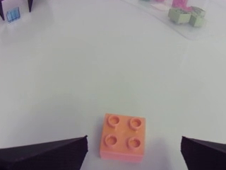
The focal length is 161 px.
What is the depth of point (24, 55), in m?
0.181
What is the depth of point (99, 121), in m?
0.139
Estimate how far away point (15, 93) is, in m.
0.142
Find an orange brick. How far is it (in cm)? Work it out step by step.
Pixel: (122, 137)
Endpoints: (101, 135), (145, 140)
Size in the image = sqrt((145 - 101)^2 + (140 - 135)^2) = 44 px
Physical size: about 3.2 cm
Depth = focal length * physical size / size in the image = 161 * 3.2 / 44 = 11.7 cm
